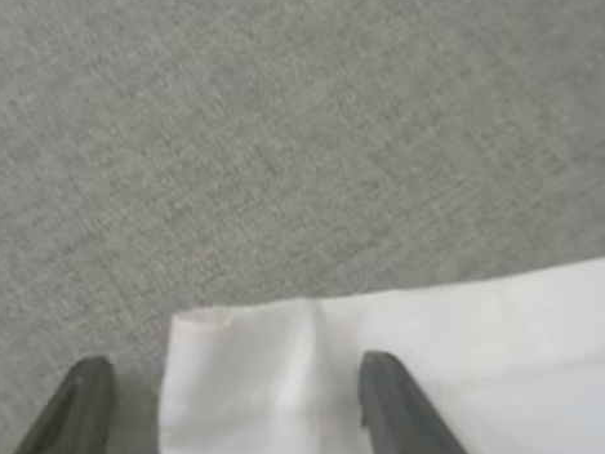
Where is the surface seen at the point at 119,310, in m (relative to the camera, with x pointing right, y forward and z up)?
(-0.031, 0.105, -0.014)

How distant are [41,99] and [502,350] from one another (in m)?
0.096

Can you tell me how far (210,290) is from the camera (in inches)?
4.21

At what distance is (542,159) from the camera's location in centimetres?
12.2

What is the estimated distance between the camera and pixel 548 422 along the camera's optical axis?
3.96 inches

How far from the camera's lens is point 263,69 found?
12.7cm

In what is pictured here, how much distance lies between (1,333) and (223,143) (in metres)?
0.052

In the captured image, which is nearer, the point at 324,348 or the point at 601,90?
the point at 324,348

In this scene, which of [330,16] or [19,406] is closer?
[19,406]

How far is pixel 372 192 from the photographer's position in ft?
0.383

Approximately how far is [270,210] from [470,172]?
3.7 cm

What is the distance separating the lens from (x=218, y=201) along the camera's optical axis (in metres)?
0.114

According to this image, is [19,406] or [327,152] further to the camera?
[327,152]

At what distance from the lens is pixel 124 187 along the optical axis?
0.375 feet

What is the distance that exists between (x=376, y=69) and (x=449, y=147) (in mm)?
21

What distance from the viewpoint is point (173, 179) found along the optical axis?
115 mm

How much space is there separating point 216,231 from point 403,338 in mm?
37

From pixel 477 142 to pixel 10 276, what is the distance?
87mm

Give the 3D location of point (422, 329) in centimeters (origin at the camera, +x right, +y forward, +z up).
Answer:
(2.0, 10.6, -1.7)

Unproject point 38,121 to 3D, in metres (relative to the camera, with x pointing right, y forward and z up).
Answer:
(-0.050, 0.119, 0.020)

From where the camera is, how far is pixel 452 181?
0.119m
